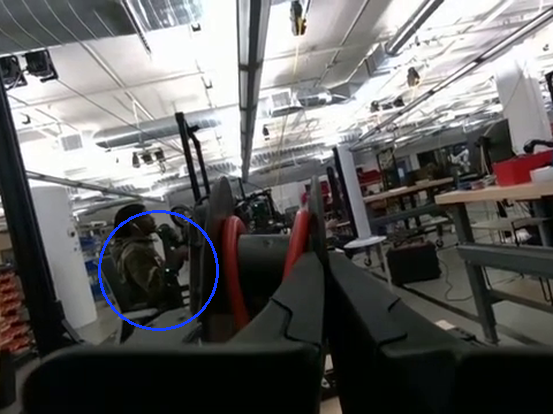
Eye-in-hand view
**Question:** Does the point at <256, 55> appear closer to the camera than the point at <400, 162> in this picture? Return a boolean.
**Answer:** true

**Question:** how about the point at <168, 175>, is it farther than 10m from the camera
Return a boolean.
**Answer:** false

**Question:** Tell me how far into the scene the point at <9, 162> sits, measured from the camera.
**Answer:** I'd say 0.64m.

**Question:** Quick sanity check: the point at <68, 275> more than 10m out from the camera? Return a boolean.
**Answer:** false

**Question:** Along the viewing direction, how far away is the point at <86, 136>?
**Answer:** That's 5.02m.

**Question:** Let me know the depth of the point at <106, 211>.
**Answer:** That's 5.63m.

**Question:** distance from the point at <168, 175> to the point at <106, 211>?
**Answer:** ~1.08m

